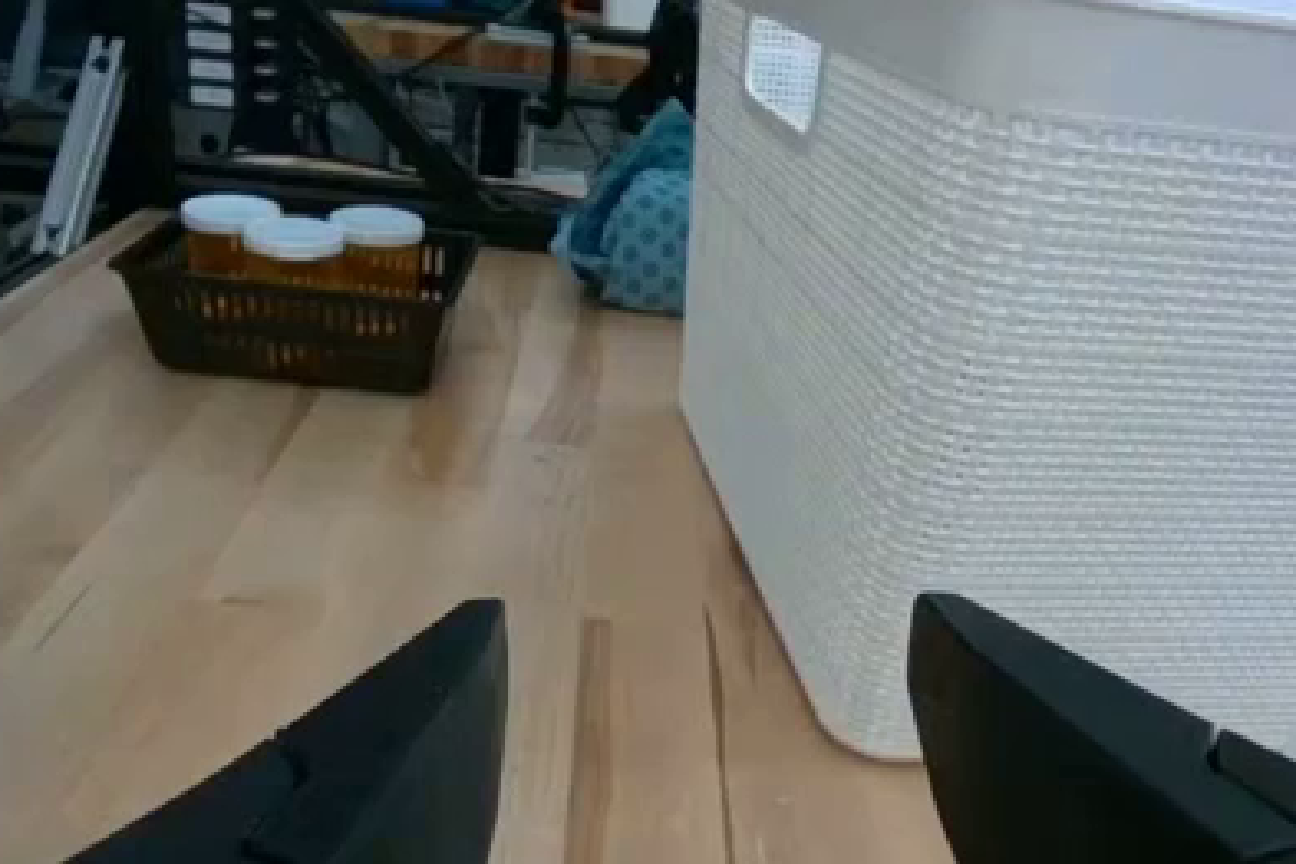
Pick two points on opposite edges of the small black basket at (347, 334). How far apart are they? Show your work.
True size ≈ 14.2 cm
Edges: (132, 301), (448, 312)
Size in pixels = √((448 - 132)² + (312 - 301)²) = 316 px
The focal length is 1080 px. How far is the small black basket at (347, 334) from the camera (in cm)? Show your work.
Depth = focal length × true size / size in pixels = 1080 × 14.2 / 316 = 48.5 cm
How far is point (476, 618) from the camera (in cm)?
10.0
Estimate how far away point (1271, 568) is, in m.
0.288
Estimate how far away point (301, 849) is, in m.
0.060
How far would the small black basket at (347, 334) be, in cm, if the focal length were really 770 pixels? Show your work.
Depth = focal length × true size / size in pixels = 770 × 14.2 / 316 = 34.6 cm
